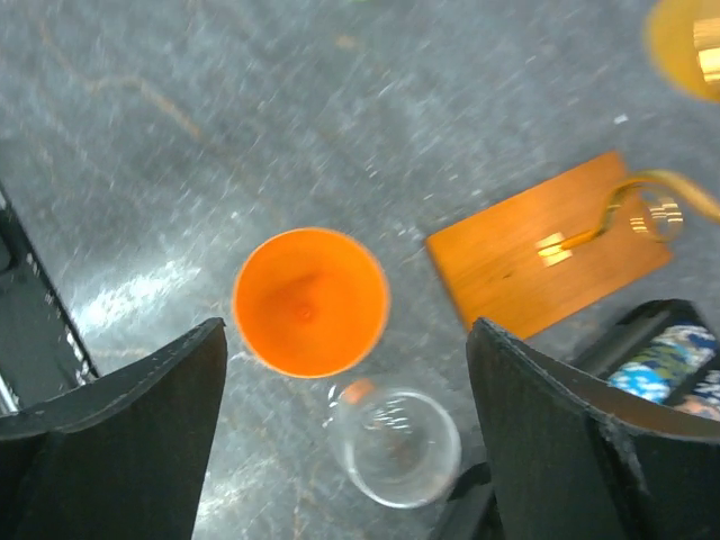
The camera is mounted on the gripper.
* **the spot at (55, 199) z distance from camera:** 411 mm
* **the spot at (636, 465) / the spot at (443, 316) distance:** 386 mm
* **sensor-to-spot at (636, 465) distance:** 62 mm
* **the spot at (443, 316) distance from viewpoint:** 445 mm
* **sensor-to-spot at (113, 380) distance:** 94 mm
